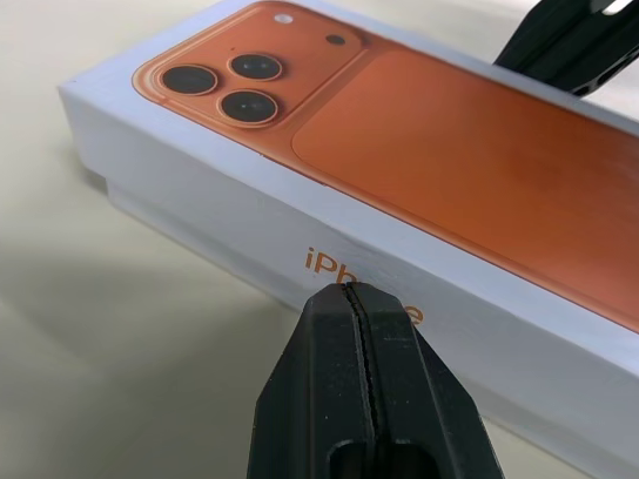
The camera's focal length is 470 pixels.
Operator: Which is farther from the spot the photo was taken from, the white box at x=180, y=227 or point x=176, y=153?
Robot: The white box at x=180, y=227.
Operator: Report the depth value at point x=390, y=116. [centimetres]
Robot: Around 12.0 cm.
Operator: Guess how far point x=114, y=339 is from the lens. [centimetres]
Robot: Around 10.9 cm.
Operator: what is distance of point x=12, y=284 to the camera
[centimetres]
Robot: Around 11.3 cm.
Operator: How far away from the viewer does point x=516, y=355 sit? [centimetres]
Robot: Around 8.9 cm.
Operator: How much further from the camera does point x=296, y=4 appear to be than point x=357, y=378? [centimetres]
Robot: Around 9.3 cm.
